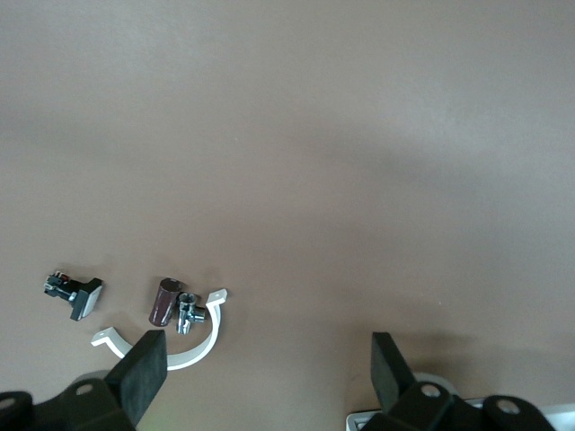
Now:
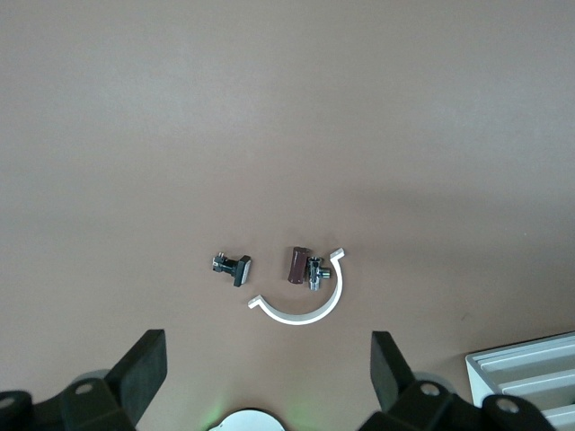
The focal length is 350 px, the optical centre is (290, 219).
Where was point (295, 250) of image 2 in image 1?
[162, 284]
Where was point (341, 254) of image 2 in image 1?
[222, 299]
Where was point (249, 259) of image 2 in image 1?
[100, 284]
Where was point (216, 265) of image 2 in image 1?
[48, 288]
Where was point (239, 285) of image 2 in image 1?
[77, 319]
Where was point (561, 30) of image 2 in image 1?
[540, 80]
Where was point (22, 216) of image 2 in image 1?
out of view
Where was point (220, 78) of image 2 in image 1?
[73, 24]
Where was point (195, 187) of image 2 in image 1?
[24, 178]
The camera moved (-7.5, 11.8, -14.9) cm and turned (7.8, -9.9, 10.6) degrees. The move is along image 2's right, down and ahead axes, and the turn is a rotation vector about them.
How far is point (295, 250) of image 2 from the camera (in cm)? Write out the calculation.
Match in image 1: (162, 284)
Lens distortion: small
Corrected for the turn = (162, 284) rotated by (-7.8, 9.9, -10.6) degrees = (241, 348)
Parallax in y = 348 − 250 = 98 px
Pixels from centre = 348 − 219 = 129 px
Depth = (focal length × move down − pixels from centre × move ahead) / parallax = (350 × 11.8 − 129 × (-14.9)) / 98 = (4130 − (-1922.1)) / 98 = 6052.1 / 98 = 61.8 cm
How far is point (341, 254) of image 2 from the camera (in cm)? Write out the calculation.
Match in image 1: (222, 299)
Lens distortion: small
Corrected for the turn = (222, 299) rotated by (-7.8, 9.9, -10.6) degrees = (302, 355)
Parallax in y = 355 − 254 = 101 px
Pixels from centre = 355 − 219 = 136 px
Depth = (focal length × move down − pixels from centre × move ahead) / parallax = (350 × 11.8 − 136 × (-14.9)) / 101 = (4130 − (-2026.4)) / 101 = 6156.4 / 101 = 61.0 cm
